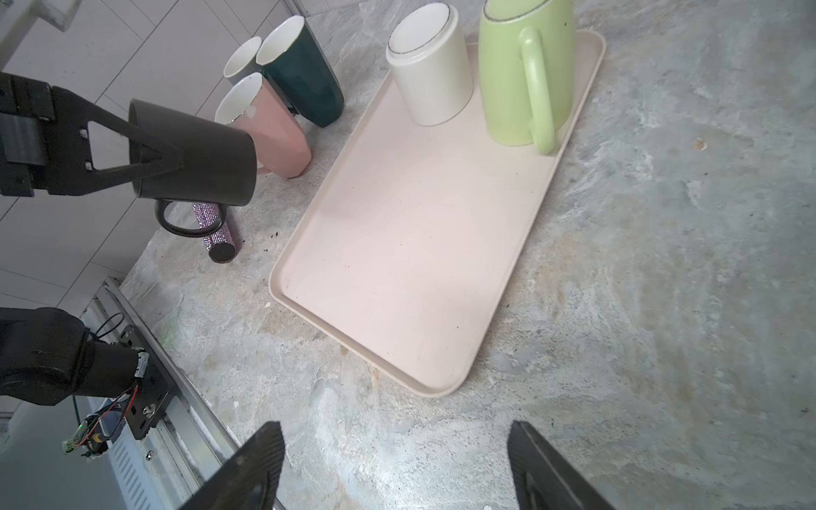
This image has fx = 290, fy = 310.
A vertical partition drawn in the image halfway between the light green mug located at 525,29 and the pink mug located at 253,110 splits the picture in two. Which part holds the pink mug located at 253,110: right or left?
left
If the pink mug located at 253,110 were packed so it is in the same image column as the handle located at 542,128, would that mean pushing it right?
yes
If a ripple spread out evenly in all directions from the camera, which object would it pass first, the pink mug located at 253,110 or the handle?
the handle
